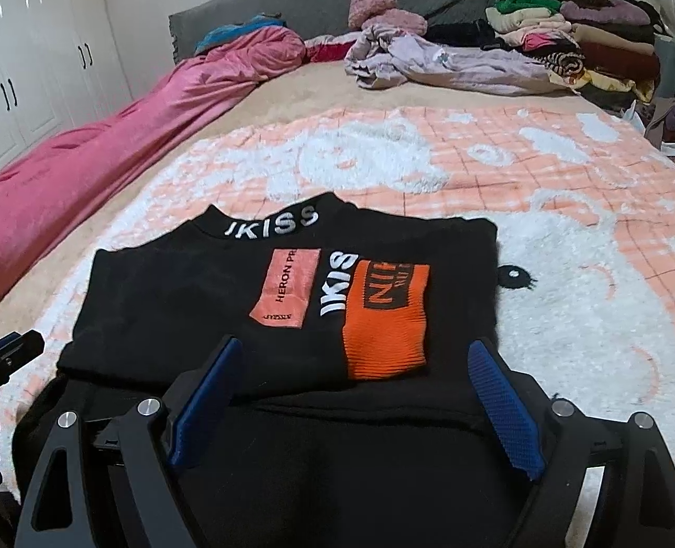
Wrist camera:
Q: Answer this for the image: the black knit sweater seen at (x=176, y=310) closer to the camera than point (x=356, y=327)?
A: No.
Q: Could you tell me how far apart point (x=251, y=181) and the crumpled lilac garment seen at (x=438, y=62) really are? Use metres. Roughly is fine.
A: 0.68 m.
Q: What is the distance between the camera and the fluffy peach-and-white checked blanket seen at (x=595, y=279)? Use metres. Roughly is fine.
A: 0.20 m.
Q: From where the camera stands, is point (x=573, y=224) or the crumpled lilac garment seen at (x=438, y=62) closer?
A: Point (x=573, y=224).
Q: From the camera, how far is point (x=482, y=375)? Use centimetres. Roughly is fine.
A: 10 cm.
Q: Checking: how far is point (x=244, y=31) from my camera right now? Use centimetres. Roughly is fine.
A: 140 cm.
